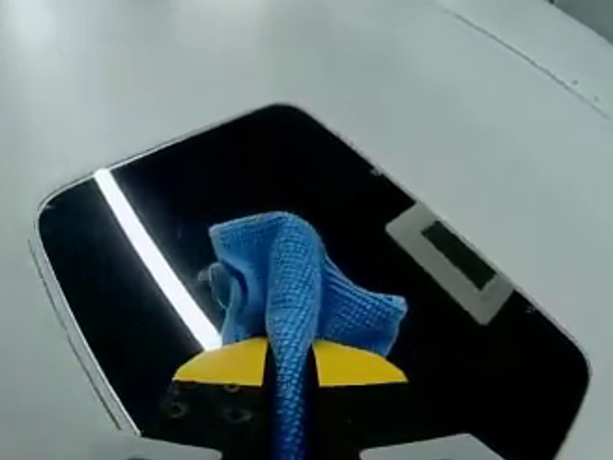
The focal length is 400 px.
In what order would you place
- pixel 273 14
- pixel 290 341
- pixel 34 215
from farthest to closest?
pixel 273 14 → pixel 34 215 → pixel 290 341

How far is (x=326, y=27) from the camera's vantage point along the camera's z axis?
0.317 m

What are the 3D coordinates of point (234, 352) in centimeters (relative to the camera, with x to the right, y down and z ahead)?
(-1.8, 3.3, 9.9)

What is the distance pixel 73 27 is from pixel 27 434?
305 mm

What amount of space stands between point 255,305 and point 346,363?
0.138 ft

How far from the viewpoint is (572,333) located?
0.163 meters

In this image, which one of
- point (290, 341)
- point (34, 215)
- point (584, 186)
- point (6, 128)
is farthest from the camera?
point (584, 186)

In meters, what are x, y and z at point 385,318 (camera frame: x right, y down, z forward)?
(0.027, 0.030, 0.129)

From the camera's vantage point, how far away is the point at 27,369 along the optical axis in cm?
11.0

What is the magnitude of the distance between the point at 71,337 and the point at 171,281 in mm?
44

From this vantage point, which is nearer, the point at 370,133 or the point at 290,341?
the point at 290,341

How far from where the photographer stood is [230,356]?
97 millimetres

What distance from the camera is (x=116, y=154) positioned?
0.590 ft

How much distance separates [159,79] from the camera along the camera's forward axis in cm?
22.5

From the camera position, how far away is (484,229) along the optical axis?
0.197 metres

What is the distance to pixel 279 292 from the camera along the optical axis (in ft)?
0.395

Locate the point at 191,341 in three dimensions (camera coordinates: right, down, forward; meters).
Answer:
(-0.039, 0.040, 0.131)

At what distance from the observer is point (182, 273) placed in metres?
0.146

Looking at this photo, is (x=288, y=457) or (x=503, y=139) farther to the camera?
(x=503, y=139)

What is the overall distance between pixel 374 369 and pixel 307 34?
0.943ft

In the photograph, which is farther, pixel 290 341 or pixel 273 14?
pixel 273 14

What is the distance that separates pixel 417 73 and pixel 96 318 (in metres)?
0.284

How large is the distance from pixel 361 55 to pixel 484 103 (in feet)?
0.361
